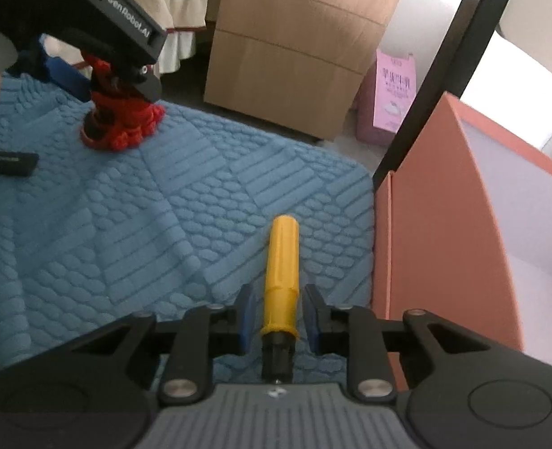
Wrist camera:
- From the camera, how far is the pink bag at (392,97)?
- 96.7 cm.
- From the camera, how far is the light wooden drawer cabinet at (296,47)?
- 73.7 cm.
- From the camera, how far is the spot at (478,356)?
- 6.0 cm.
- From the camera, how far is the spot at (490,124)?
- 21.4 cm.
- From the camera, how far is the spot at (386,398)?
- 5.4 cm.
